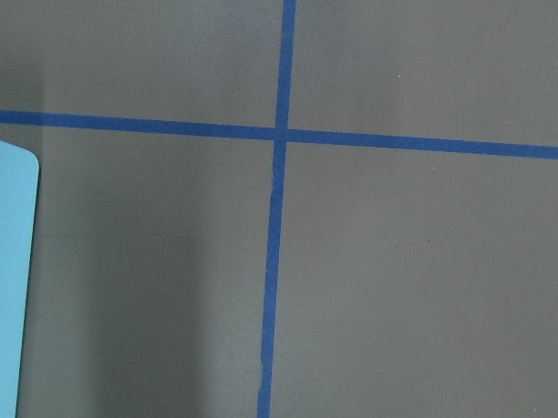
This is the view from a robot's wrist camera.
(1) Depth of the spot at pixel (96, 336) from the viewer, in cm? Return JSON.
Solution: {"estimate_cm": 34.6}
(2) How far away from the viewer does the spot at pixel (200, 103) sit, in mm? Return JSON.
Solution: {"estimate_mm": 344}
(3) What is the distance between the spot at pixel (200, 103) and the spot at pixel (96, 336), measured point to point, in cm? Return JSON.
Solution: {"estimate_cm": 21.0}
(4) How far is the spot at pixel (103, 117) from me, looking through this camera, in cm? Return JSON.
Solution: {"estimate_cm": 34.0}
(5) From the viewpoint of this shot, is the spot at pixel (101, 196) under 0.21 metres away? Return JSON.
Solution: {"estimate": false}
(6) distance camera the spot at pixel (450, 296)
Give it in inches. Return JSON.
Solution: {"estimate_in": 14.2}
